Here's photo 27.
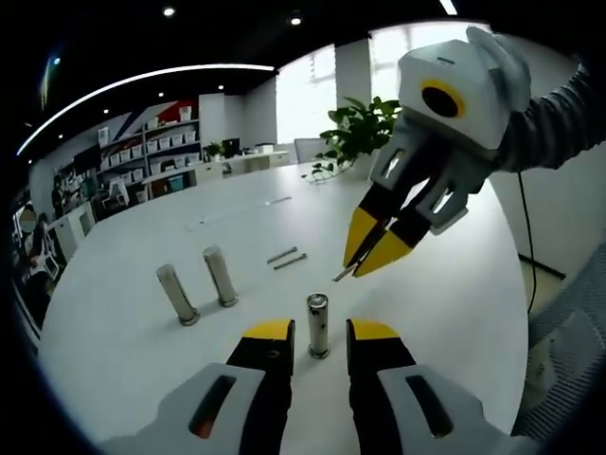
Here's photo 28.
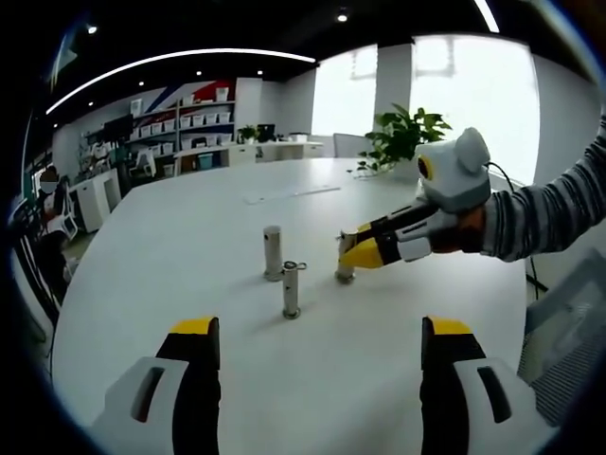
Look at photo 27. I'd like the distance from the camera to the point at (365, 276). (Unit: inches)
around 9.3 inches
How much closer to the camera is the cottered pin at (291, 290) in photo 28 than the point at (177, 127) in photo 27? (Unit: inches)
136.0 inches
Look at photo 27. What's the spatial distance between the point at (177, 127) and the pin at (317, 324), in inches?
around 220.8 inches
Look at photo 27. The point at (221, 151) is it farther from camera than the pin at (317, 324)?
yes
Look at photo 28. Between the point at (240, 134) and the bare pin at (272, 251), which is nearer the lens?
the bare pin at (272, 251)
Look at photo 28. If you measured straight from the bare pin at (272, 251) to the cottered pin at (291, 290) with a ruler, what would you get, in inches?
around 2.4 inches
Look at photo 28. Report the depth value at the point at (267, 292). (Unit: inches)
around 8.5 inches
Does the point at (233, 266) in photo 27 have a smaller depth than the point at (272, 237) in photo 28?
no
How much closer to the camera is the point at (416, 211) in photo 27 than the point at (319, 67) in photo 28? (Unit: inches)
130.1 inches
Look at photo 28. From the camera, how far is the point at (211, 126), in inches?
around 158.4 inches
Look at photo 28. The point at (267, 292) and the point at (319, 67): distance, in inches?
around 195.9 inches
